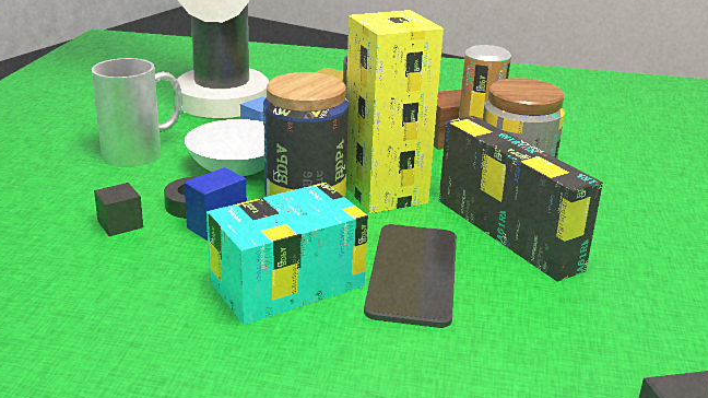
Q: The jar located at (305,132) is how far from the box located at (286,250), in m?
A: 0.176 m
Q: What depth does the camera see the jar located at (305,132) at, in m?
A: 0.796 m
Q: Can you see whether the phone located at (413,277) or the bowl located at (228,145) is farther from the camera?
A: the bowl
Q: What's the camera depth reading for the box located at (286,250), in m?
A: 0.659 m
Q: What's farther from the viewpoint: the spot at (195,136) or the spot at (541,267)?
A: the spot at (195,136)
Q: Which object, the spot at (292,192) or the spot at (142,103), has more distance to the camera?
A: the spot at (142,103)
